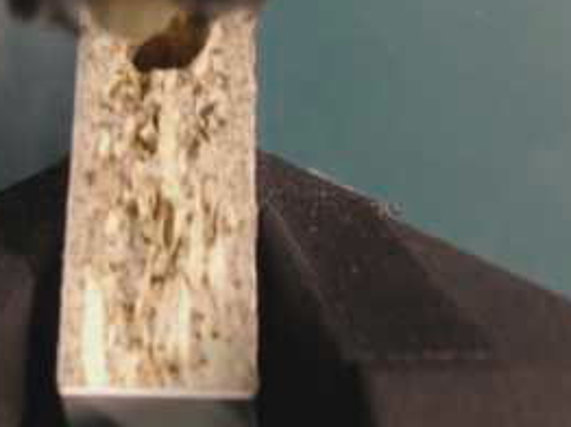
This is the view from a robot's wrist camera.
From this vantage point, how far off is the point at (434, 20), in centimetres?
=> 21.0 centimetres
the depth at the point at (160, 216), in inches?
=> 5.1 inches
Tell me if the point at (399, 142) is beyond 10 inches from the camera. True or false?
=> false
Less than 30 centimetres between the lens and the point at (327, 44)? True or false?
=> true
